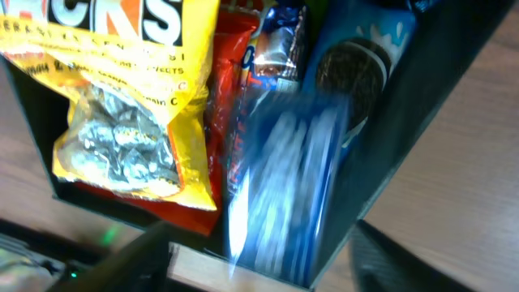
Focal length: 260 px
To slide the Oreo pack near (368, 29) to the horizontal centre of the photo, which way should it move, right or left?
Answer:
Left.
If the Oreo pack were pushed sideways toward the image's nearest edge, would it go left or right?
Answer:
Right.
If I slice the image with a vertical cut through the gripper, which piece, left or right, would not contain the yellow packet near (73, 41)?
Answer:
Right.
